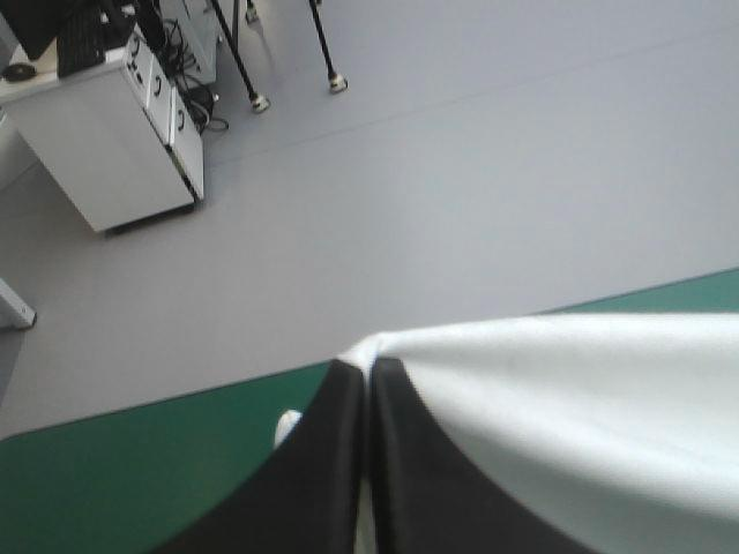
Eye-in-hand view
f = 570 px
Query: How far does the surface at (502,302) lie from the point of view of this shot?
[A] 142.8 centimetres
[B] 75.6 centimetres
Result: B
Query: How far does the surface at (308,534) lie from the point of view of this shot?
[A] 1.7 centimetres
[B] 3.2 centimetres
[C] 6.1 centimetres
Result: C
Query: How far does the surface at (226,435) lie from the point of view of this shot?
[A] 58.2 centimetres
[B] 16.0 centimetres
[C] 30.5 centimetres
[D] 8.4 centimetres
Result: A
Query: How far does the surface at (336,396) lie from the point of view of this shot?
[A] 14.5 centimetres
[B] 32.1 centimetres
[C] 21.5 centimetres
[D] 9.7 centimetres
Result: D
